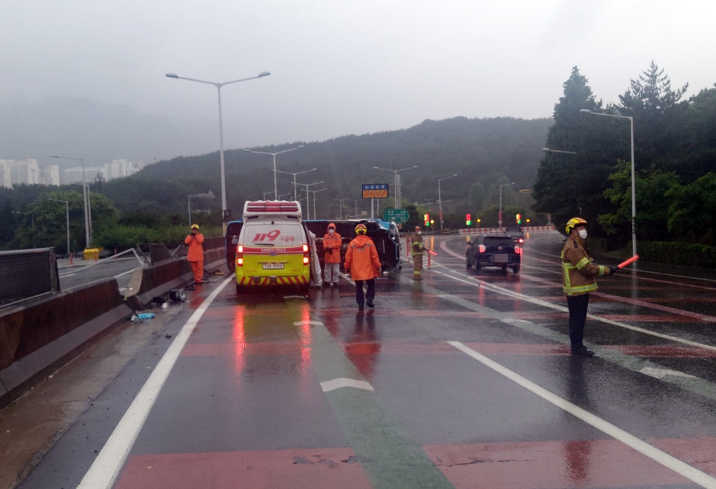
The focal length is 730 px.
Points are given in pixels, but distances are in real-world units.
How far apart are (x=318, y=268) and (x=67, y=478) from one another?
49.4 feet

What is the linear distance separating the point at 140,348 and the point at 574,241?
631 cm

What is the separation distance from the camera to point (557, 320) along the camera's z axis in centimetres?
1345

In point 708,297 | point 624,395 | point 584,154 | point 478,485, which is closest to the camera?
point 478,485

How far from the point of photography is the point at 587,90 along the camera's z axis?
2729 inches

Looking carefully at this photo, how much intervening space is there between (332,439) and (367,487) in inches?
43.1

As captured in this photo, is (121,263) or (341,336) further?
(121,263)

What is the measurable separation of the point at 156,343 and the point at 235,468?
20.0ft

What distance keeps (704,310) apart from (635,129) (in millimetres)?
33063

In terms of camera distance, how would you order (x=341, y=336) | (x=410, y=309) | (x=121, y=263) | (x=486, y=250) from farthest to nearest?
(x=121, y=263)
(x=486, y=250)
(x=410, y=309)
(x=341, y=336)

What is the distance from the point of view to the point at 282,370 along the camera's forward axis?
8625 mm

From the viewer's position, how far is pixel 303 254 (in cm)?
1769

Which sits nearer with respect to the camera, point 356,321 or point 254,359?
point 254,359

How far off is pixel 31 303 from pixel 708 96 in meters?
41.0

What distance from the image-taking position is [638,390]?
7598 mm

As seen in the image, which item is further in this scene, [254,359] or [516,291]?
[516,291]

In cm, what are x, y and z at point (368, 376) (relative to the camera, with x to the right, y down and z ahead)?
(11, 149, 822)

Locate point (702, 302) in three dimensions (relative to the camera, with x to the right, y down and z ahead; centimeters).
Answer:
(807, 136, 1711)

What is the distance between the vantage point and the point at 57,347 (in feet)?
30.1

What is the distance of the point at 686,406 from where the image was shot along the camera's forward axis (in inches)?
273

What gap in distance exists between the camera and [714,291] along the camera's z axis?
20641 mm

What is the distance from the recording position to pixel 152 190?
72.8m

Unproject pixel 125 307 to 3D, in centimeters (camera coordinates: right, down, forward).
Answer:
(-442, 120, 1387)
